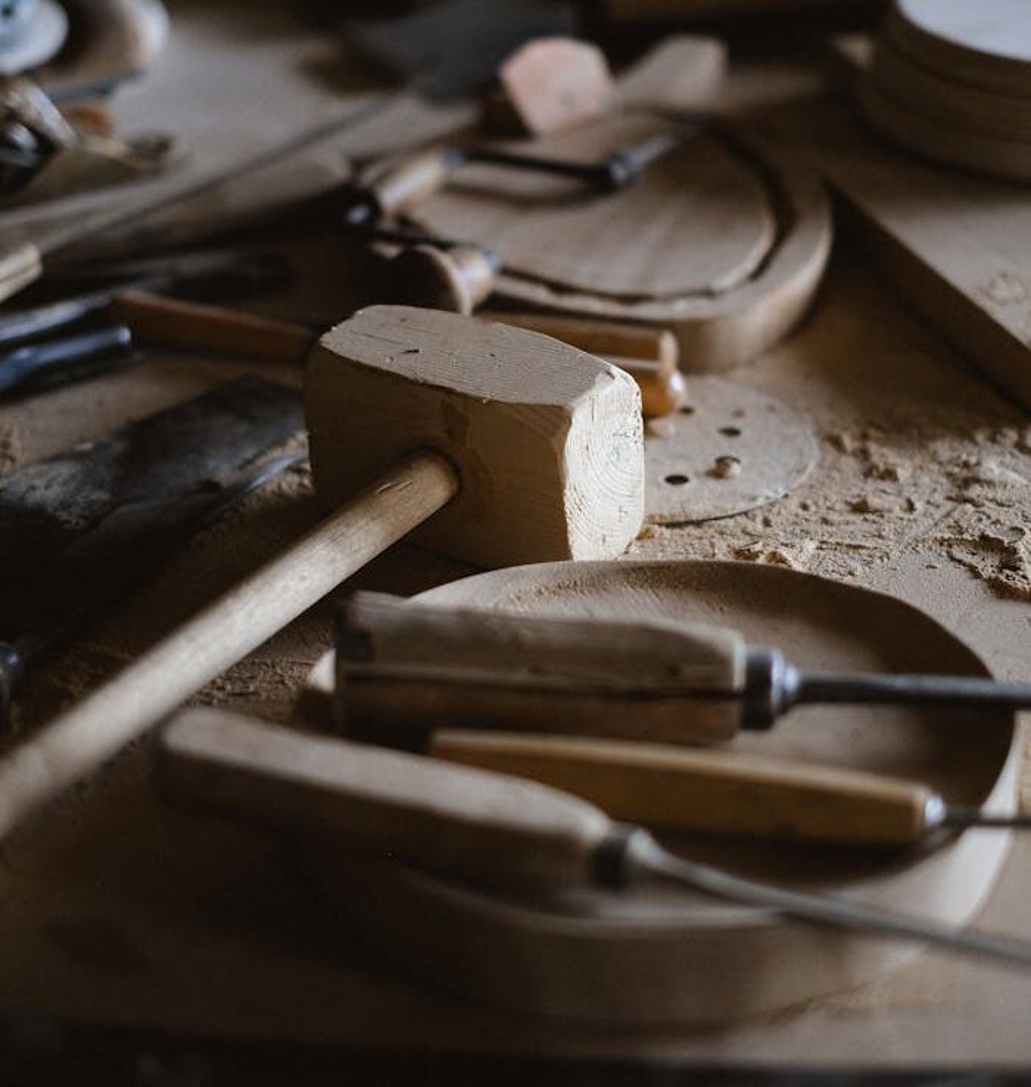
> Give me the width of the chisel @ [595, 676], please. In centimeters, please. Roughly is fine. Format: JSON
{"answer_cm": 4}
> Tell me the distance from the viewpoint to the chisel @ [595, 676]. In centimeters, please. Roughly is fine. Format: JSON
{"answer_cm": 60}
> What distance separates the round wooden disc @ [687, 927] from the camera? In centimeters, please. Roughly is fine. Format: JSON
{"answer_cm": 56}
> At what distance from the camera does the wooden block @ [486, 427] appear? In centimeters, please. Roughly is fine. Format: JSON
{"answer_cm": 71}
